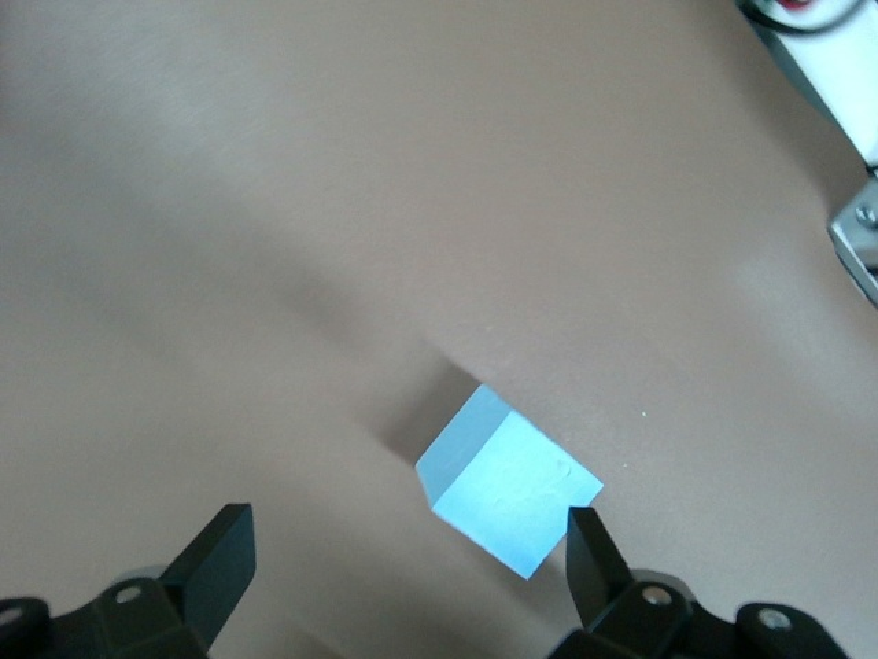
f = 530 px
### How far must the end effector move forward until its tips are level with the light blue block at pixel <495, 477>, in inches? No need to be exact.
The light blue block at pixel <495, 477> is 3 in ahead.

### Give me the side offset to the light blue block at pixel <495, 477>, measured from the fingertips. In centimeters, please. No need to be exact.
Best guess: 3 cm right.

